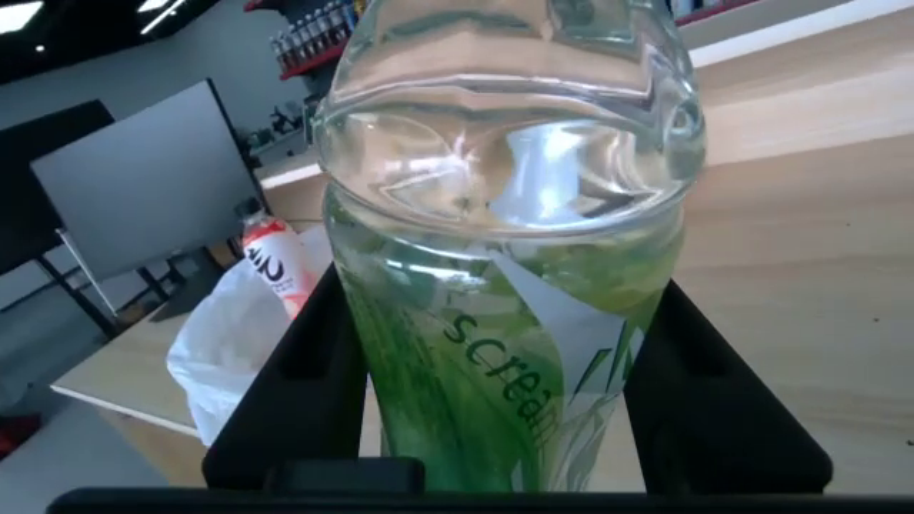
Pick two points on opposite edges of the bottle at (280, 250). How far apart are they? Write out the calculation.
Actual size ≈ 6.2 cm
Opposite edges: (256, 269), (298, 237)
Apparent size = sqrt((298 - 256)^2 + (269 - 237)^2) = 53 px
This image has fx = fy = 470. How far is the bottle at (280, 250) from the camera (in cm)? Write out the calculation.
Distance = focal length * actual size / apparent size = 470 * 6.2 / 53 = 55.0 cm
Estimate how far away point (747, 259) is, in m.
0.437
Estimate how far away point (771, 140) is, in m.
0.548
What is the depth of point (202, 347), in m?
0.574
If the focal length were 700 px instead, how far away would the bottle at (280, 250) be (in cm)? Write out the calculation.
Distance = focal length * actual size / apparent size = 700 * 6.2 / 53 = 81.9 cm
